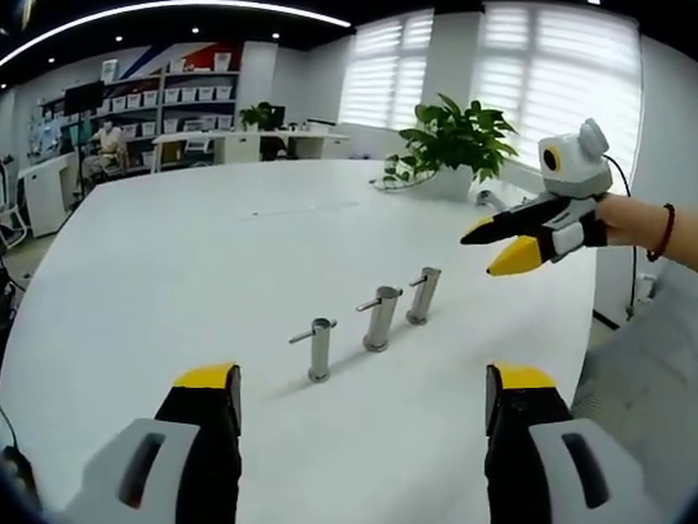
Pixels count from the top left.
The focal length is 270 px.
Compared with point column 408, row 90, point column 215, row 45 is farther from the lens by 62 centimeters.
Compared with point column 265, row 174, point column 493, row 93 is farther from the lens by 112 centimeters.
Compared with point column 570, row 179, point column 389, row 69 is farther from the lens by 281 centimeters.
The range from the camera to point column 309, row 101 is 464 centimeters.
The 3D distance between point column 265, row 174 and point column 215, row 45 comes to 529 centimeters.
